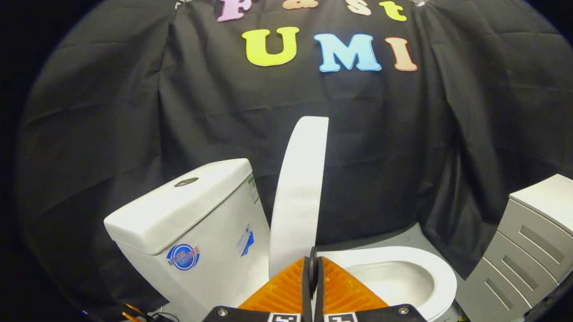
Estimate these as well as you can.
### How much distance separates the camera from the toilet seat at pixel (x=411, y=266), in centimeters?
34

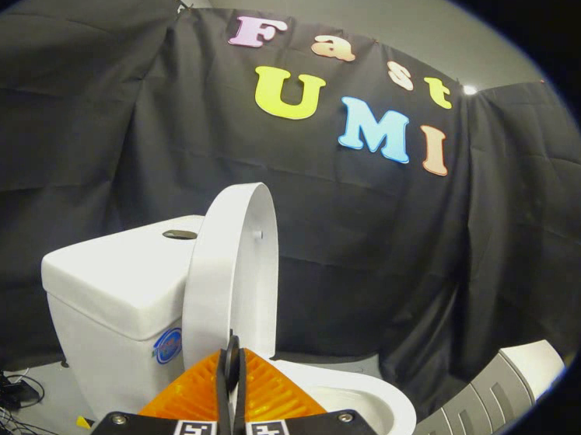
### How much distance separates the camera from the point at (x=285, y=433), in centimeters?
5

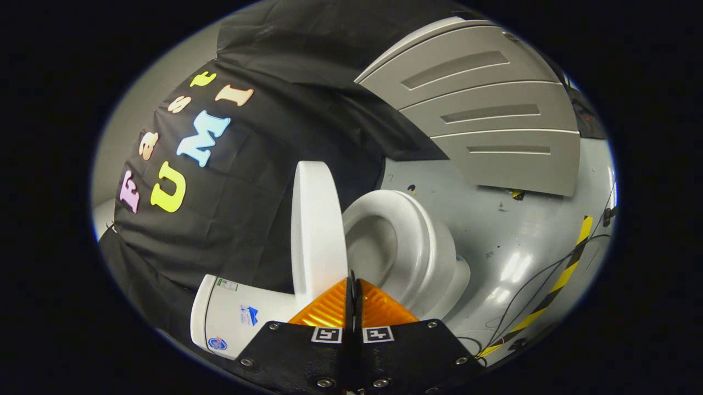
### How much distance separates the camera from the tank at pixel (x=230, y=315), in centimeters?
25

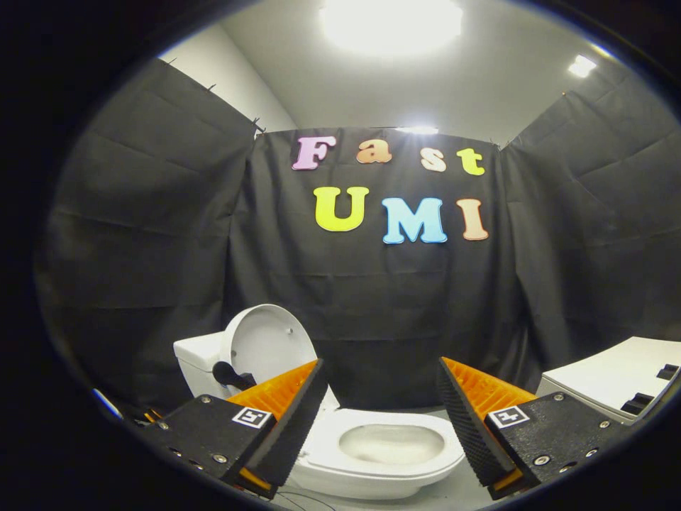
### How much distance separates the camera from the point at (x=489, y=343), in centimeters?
101

